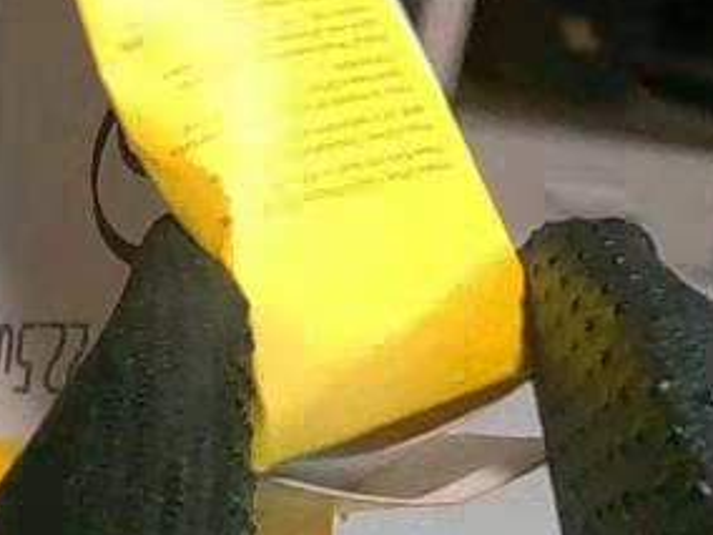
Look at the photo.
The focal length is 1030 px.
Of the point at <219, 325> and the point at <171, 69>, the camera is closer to the point at <219, 325>.
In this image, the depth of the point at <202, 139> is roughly 10.5 cm.
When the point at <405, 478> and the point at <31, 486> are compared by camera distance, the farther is the point at <405, 478>.
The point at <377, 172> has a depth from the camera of 11.0 cm.
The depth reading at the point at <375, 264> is 10.6 cm.
